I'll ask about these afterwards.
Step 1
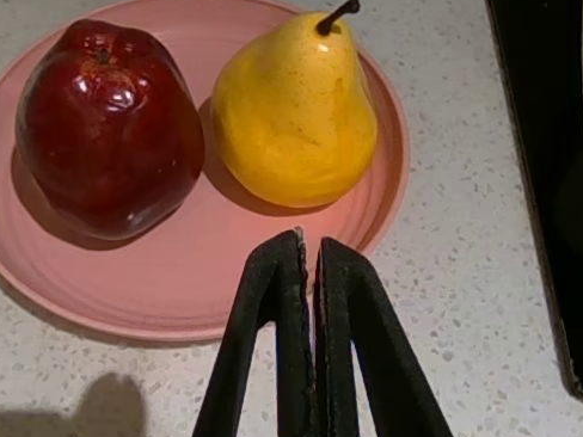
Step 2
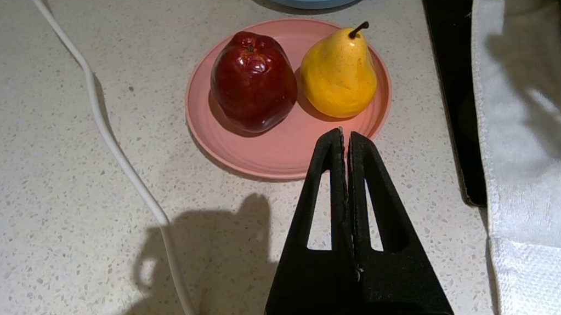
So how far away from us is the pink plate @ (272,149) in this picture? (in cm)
approximately 33.4 cm
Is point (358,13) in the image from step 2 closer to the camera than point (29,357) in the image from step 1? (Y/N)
N
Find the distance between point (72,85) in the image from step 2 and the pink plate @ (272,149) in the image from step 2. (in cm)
approximately 23.8 cm
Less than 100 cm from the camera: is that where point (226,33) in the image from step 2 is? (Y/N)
Y
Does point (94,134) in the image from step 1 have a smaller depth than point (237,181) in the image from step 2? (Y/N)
Y
